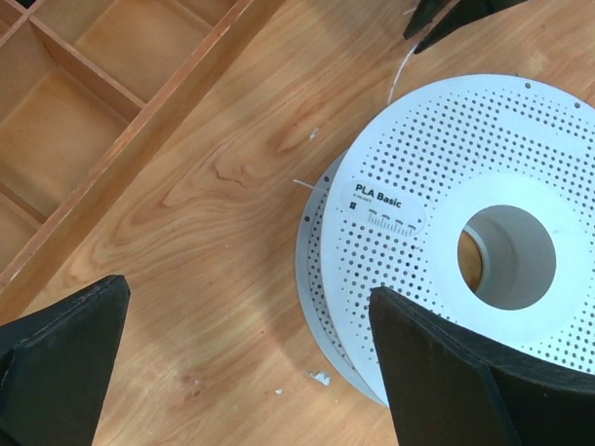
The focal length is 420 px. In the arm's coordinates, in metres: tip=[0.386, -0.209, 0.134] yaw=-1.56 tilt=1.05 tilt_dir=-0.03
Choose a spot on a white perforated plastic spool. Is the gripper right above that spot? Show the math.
White perforated plastic spool: at (487, 146)
Spot straight below the gripper: (237, 300)
Offset right in the image ≈ 0.128 m
Offset up in the image ≈ 0.082 m
Image right, in the arm's axes = (cos(yaw), sin(yaw)) = (cos(-1.56), sin(-1.56)) = (0.011, -1.000)
Image up, in the arm's axes = (-sin(yaw), cos(yaw)) = (1.000, 0.011)
Move = offset right × image right + offset up × image up = 0.128 × (0.011, -1.000) + 0.082 × (1.000, 0.011) = (0.083, -0.127) m
Goal = tip + move = (0.386, -0.209) + (0.083, -0.127) = (0.469, -0.336) m
Length of the move = √(0.083² + (-0.127)²) = 0.152 m
Lined up (within 0.02 m)? 0.152 ≥ 0.02, so no
